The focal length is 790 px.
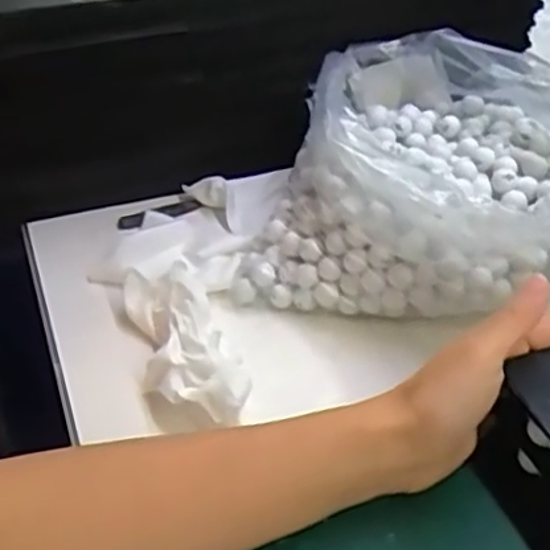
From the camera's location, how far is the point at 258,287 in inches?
20.70

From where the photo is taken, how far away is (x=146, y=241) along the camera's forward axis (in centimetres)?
56.7

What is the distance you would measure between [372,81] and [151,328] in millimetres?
268

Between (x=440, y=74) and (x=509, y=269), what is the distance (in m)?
0.203

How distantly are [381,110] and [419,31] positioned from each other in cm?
7.1

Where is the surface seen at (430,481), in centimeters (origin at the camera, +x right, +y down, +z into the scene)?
(7.6, 10.1, 38.9)

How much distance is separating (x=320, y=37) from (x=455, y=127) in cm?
12.3

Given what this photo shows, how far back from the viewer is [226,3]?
1.792 feet

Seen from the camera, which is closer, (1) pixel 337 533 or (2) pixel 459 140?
(1) pixel 337 533

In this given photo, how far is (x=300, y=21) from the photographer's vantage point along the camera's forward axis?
0.581m

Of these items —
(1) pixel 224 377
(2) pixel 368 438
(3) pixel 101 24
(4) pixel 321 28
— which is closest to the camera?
(2) pixel 368 438

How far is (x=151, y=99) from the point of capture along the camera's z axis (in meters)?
0.635

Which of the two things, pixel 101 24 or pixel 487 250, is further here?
pixel 101 24

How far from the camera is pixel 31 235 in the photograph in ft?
1.958

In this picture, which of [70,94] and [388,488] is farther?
[70,94]

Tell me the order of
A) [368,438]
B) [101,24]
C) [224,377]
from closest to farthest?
[368,438]
[224,377]
[101,24]

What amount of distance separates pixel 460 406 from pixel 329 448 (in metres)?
0.064

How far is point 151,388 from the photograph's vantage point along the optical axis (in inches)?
18.31

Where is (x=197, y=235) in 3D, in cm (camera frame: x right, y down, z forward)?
(-5.5, -2.8, 56.8)

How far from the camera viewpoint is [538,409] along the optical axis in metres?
0.383

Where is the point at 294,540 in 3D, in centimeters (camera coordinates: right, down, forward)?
(1.0, 12.9, 39.1)

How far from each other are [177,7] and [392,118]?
177 millimetres

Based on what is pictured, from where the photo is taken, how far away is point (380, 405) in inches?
15.01
